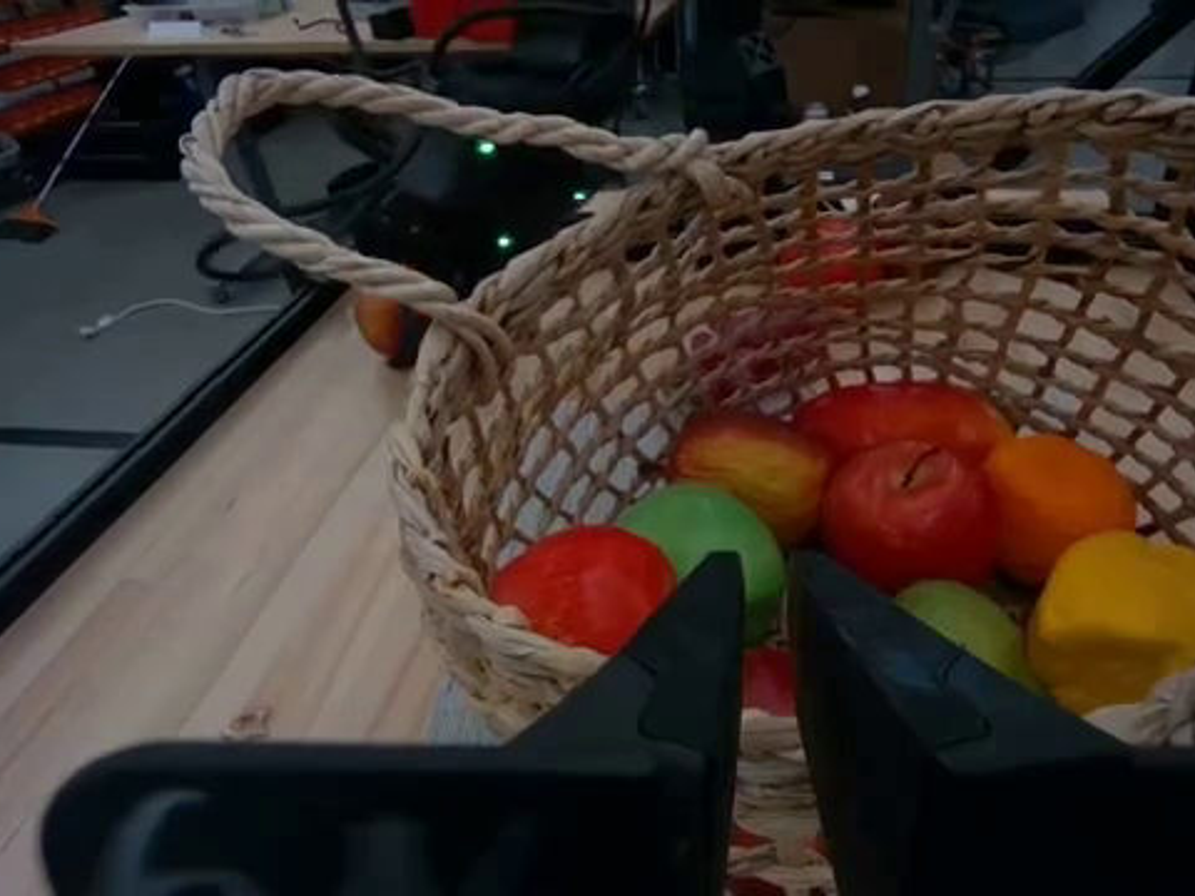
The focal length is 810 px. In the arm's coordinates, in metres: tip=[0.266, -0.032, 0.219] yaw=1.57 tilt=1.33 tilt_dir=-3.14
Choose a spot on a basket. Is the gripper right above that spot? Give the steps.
Basket: at (1163, 284)
Where the gripper would land: below the image
Gap right in the image ~ 0.167 m
Gap up in the image ~ 0.215 m
Image right, in the arm's axes = (cos(yaw), sin(yaw)) = (cos(1.57), sin(1.57)) = (0.001, 1.000)
Image up, in the arm's axes = (-sin(yaw), cos(yaw)) = (-1.000, 0.001)
Move = gap right * image right + gap up * image up = 0.167 * (0.001, 1.000) + 0.215 * (-1.000, 0.001) = (-0.215, 0.167) m
New position = tip + move = (0.266, -0.032) + (-0.215, 0.167) = (0.051, 0.135) m
Length of the move = sqrt((-0.215)**2 + 0.167**2) = 0.272 m
Lined up (within 0.02 m)? 0.272 >= 0.02, so no
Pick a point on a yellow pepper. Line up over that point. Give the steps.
Yellow pepper: at (1136, 598)
Where the gripper would land: below the image
Gap right in the image ~ 0.146 m
Gap up in the image ~ 0.137 m
Image right, in the arm's axes = (cos(yaw), sin(yaw)) = (cos(1.57), sin(1.57)) = (0.001, 1.000)
Image up, in the arm's axes = (-sin(yaw), cos(yaw)) = (-1.000, 0.001)
Move = gap right * image right + gap up * image up = 0.146 * (0.001, 1.000) + 0.137 * (-1.000, 0.001) = (-0.137, 0.146) m
New position = tip + move = (0.266, -0.032) + (-0.137, 0.146) = (0.129, 0.114) m
Length of the move = sqrt((-0.137)**2 + 0.146**2) = 0.200 m
Lined up before moving (within 0.02 m)? 0.200 >= 0.02, so no
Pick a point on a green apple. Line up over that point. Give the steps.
Green apple: at (688, 518)
Where the gripper would land: below the image
Gap right in the image ~ -0.020 m
Gap up in the image ~ 0.180 m
Image right, in the arm's axes = (cos(yaw), sin(yaw)) = (cos(1.57), sin(1.57)) = (0.001, 1.000)
Image up, in the arm's axes = (-sin(yaw), cos(yaw)) = (-1.000, 0.001)
Move = gap right * image right + gap up * image up = -0.020 * (0.001, 1.000) + 0.180 * (-1.000, 0.001) = (-0.180, -0.020) m
New position = tip + move = (0.266, -0.032) + (-0.180, -0.020) = (0.086, -0.052) m
Length of the move = sqrt((-0.180)**2 + (-0.020)**2) = 0.181 m
Lined up before moving (within 0.02 m)? 0.181 >= 0.02, so no
